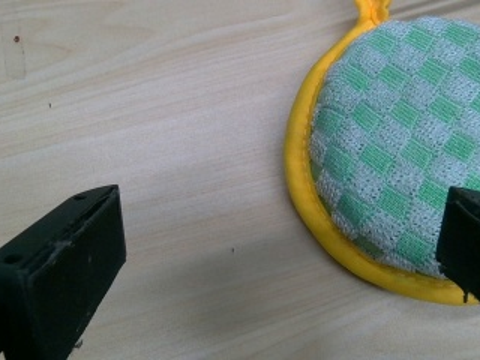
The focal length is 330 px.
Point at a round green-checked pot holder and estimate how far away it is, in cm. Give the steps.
Position in the image: (429, 108)
Opposite edges: (396, 291), (468, 23)
Size in pixels = √((468 - 396)² + (291 - 23)²) = 278 px
True size ≈ 11.4 cm
Depth = focal length · true size / size in pixels = 330 · 11.4 / 278 = 13.5 cm
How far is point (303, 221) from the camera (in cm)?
13.4
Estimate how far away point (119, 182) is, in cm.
14.4
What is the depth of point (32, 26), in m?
0.165
